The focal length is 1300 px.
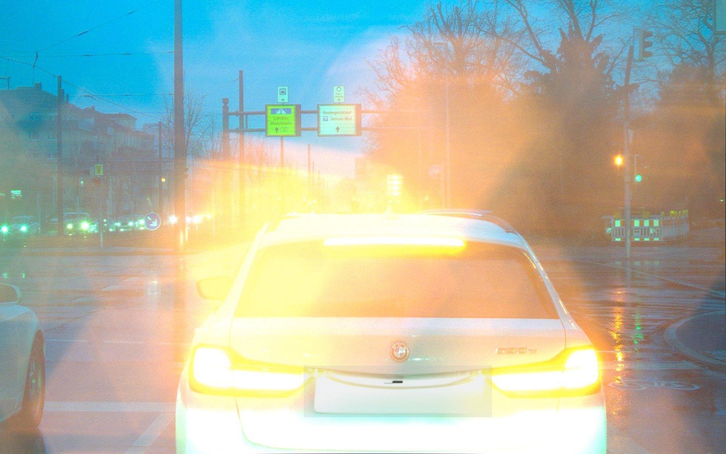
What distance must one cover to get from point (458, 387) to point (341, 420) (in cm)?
46

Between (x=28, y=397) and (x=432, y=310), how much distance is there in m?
4.20

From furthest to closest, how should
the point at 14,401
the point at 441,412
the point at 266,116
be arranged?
the point at 266,116 → the point at 14,401 → the point at 441,412

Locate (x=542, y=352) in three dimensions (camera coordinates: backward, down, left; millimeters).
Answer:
(-4892, 485, -685)

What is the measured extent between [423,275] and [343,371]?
47 centimetres

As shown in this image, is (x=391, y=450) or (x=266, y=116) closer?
(x=391, y=450)

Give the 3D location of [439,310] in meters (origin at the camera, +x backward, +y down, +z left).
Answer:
(-4.89, 0.33, -0.30)

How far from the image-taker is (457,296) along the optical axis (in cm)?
490

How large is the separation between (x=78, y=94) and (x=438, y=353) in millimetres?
45109

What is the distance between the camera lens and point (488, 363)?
15.9 ft

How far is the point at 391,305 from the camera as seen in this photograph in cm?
490

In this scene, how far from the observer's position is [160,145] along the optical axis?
147 ft

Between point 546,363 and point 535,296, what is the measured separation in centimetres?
25

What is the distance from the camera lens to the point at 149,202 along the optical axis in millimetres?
44706

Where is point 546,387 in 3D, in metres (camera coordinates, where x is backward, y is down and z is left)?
(-4.88, 0.62, -0.70)

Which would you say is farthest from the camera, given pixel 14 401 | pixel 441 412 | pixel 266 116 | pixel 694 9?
pixel 266 116

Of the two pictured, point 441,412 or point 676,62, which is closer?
point 441,412

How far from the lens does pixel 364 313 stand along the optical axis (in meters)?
4.88

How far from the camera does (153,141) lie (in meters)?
49.1

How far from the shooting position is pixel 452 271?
4.87 metres

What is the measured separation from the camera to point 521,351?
16.0 feet

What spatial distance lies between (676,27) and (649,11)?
1.31 feet
